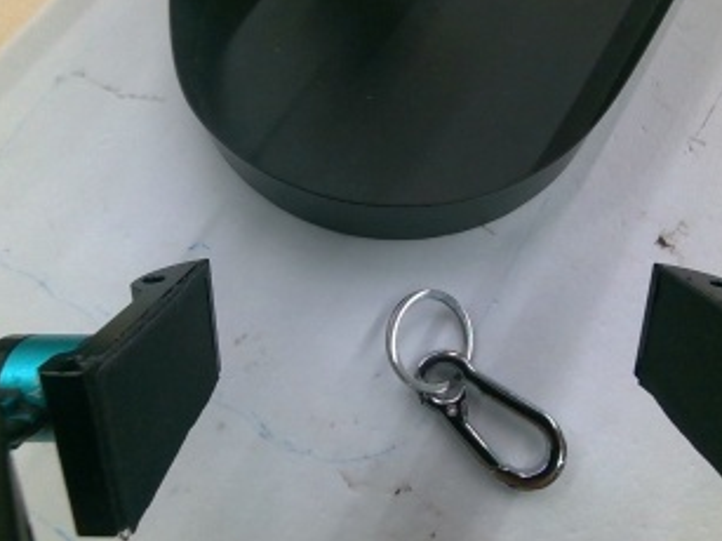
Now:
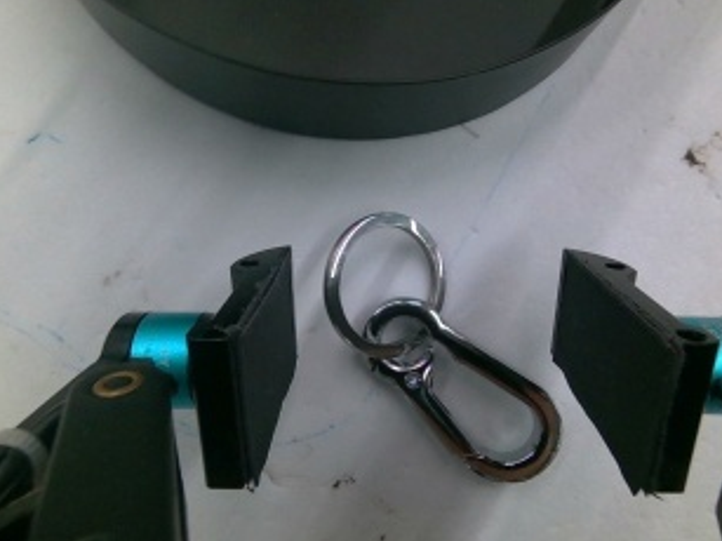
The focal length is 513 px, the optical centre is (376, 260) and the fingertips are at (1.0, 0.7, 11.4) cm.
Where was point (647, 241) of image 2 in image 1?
[632, 306]
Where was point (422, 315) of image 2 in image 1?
[458, 362]
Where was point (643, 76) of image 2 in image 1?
[619, 184]
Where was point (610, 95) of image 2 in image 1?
[594, 199]
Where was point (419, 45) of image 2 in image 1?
[451, 172]
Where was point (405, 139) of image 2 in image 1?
[442, 238]
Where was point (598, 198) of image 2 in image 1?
[589, 275]
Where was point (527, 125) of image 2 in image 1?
[532, 224]
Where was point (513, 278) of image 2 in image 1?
[527, 336]
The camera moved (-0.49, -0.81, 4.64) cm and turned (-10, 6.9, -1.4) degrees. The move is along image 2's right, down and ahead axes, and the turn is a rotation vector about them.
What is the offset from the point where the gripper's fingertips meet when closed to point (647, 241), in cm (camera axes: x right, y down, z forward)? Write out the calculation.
Match in image 1: (632, 306)
Lens distortion: small
With the camera's turn undone = (632, 306) rotated by (10, -6.9, 1.4) degrees = (558, 221)
Parallax in x = 558 − 647 = -89 px
Pixels from centre = 558 − 376 = 182 px
Depth = (focal length × move right − pixels from centre × move ahead) ÷ parallax = (513 × (-0.49) − 182 × 4.64) ÷ (-89) = (-251.37 − 844.48) ÷ (-89) = -1095.85 ÷ (-89) = 12.3 cm
Right of the camera = (x − centre x) × depth ÷ focal length = (647 − 376) × 12.3 ÷ 513 = 6.5 cm
Down from the camera = (y − centre y) × depth ÷ focal length = (241 − 260) × 12.3 ÷ 513 = -0.5 cm
From the fingertips = (right, down, depth) − fingertips = (6.5, -0.5, 12.3) − (1.0, 0.7, 11.4) = (5.5, -1.2, 0.9) cm
Would the fingertips close on that exact spot? no
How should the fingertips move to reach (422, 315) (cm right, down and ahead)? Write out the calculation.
Match in image 1: (458, 362)
Lens distortion: small
With the camera's turn undone = (458, 362) rotated by (10, -6.9, 1.4) degrees = (393, 272)
Parallax in y = 272 − 315 = -43 px
Pixels from centre = 272 − 260 = 12 px
Depth = (focal length × move down − pixels from centre × move ahead) ÷ parallax = (513 × (-0.81) − 12 × 4.64) ÷ (-43) = (-415.53 − 55.68) ÷ (-43) = -471.21 ÷ (-43) = 11.0 cm
Right of the camera = (x − centre x) × depth ÷ focal length = (422 − 376) × 11.0 ÷ 513 = 1.0 cm
Down from the camera = (y − centre y) × depth ÷ focal length = (315 − 260) × 11.0 ÷ 513 = 1.2 cm
From the fingertips = (right, down, depth) − fingertips = (1.0, 1.2, 11.0) − (1.0, 0.7, 11.4) = (0.0, 0.5, -0.4) cm
Would the fingertips close on that exact spot? yes
